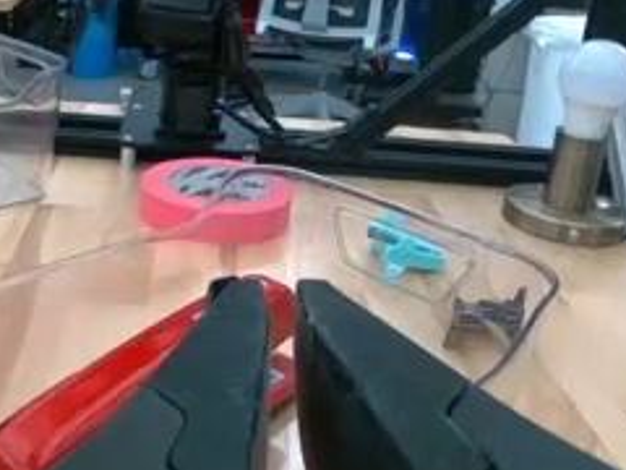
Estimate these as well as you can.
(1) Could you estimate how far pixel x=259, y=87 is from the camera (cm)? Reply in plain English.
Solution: Along the camera's viewing axis, pixel x=259, y=87 is 76.4 centimetres out.
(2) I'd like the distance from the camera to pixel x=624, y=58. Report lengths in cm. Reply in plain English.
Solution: Looking through the camera, pixel x=624, y=58 is about 67.2 centimetres away.
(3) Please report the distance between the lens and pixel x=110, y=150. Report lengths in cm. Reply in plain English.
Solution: Pixel x=110, y=150 lies at roughly 75.3 centimetres from the camera.
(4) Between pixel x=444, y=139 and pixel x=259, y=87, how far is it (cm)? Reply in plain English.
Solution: A straight line from pixel x=259, y=87 to pixel x=444, y=139 would be 19.5 centimetres long.
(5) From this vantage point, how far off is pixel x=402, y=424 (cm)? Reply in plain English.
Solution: The depth of pixel x=402, y=424 is 7.1 centimetres.
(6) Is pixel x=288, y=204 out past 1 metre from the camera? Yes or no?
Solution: No.
